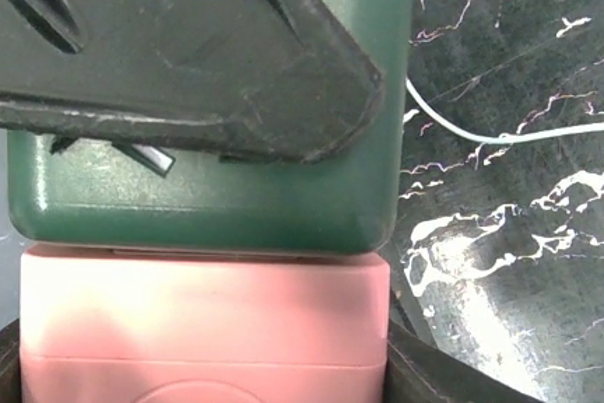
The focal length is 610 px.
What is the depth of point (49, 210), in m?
0.09
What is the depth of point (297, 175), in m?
0.09
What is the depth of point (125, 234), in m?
0.09
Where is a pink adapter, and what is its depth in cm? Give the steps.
Location: (202, 361)
Edges: (23, 398), (380, 398)
Apparent span = 380 - 23 = 357 px
Real span ≈ 5.5 cm
Distance = focal length * real span / apparent span = 610 * 5.5 / 357 = 9.4 cm
